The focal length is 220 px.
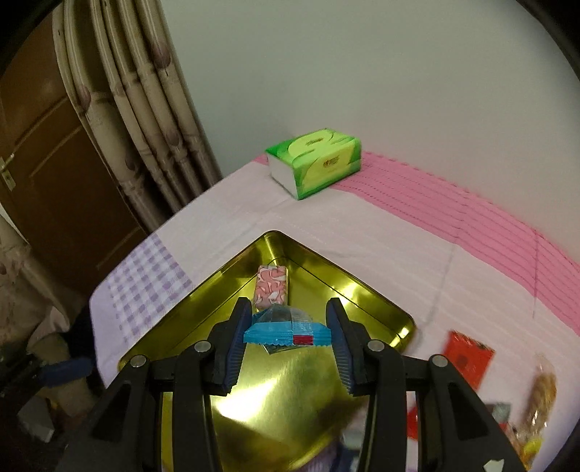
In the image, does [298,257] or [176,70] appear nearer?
[298,257]

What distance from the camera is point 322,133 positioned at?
34.9 centimetres

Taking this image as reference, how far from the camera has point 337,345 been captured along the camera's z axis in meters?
0.093

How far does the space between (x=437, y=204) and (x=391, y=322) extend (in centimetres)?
21.7

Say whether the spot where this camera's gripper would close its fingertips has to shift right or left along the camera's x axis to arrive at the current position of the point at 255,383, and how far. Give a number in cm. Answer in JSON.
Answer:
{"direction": "left", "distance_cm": 3.3}

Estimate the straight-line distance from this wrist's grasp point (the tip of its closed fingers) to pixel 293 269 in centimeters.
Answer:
12.4

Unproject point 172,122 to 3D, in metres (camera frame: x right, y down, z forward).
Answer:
(-0.469, -0.496, 0.708)

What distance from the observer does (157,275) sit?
292 mm

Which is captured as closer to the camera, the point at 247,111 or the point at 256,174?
the point at 256,174

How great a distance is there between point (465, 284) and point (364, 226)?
153 millimetres

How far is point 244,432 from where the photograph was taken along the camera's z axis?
14.8 centimetres

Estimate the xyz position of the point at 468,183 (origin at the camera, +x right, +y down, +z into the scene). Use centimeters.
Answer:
(31.0, -11.0, 28.2)

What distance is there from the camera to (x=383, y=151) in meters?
0.380

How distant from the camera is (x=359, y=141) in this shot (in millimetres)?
326

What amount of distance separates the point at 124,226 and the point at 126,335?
0.834m

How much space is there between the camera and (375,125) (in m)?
0.351

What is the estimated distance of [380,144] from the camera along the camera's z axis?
0.373m

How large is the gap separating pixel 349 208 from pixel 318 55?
0.310 metres

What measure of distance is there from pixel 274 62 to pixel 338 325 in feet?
1.746

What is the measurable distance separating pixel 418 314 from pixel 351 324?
0.147 meters

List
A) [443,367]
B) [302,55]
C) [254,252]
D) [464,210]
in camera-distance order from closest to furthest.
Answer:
[443,367], [254,252], [464,210], [302,55]

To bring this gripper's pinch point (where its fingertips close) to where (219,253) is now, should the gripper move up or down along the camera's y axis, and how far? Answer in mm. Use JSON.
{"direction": "up", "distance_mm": 27}

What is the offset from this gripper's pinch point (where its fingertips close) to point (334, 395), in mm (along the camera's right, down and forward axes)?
(39, 94, 32)

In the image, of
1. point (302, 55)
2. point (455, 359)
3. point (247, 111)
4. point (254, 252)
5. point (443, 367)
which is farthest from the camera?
point (247, 111)

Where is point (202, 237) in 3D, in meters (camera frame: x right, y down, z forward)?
(-0.133, -0.014, 0.326)

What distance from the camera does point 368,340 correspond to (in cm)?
8.3

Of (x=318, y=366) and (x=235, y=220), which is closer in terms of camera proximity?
(x=318, y=366)
